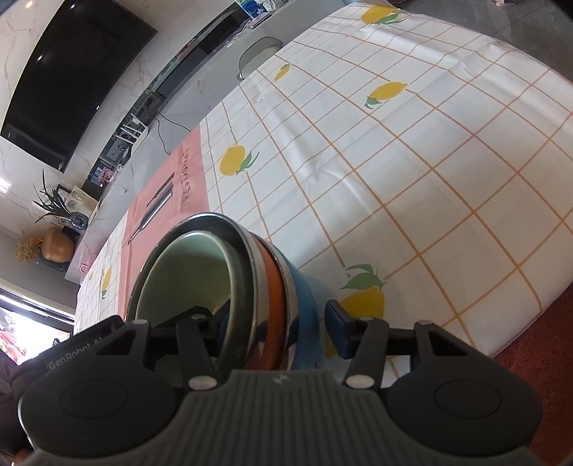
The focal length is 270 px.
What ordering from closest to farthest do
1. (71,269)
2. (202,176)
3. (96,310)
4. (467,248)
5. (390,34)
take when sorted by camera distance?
(467,248)
(390,34)
(202,176)
(96,310)
(71,269)

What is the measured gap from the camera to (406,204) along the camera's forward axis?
0.574 feet

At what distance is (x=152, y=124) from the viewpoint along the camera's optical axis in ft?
4.53

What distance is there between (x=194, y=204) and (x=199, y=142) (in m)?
0.16

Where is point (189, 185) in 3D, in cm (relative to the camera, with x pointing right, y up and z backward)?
(-14.6, 8.8, -40.2)

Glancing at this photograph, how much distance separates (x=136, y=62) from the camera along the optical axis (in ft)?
3.84

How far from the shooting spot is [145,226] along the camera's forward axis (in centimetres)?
46.2

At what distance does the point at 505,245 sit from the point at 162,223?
17.53 inches

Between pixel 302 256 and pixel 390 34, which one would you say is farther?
pixel 390 34

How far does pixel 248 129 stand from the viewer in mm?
358

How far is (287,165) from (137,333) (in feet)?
0.76

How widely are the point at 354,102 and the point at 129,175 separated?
1662 mm

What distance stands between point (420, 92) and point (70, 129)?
6.230 ft

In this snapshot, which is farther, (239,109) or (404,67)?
(239,109)

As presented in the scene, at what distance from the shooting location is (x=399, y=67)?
0.745 feet

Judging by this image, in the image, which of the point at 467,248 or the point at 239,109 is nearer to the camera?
the point at 467,248

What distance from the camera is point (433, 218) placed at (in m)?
0.16

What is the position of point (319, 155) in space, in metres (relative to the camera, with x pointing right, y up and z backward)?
(0.036, 0.083, -0.247)

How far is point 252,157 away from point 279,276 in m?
0.24

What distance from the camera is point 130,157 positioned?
55.83 inches

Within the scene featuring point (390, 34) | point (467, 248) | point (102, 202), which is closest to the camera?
point (467, 248)

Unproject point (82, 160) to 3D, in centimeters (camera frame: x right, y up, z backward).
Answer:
(-145.1, 58.8, -149.0)

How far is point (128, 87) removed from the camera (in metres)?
1.27
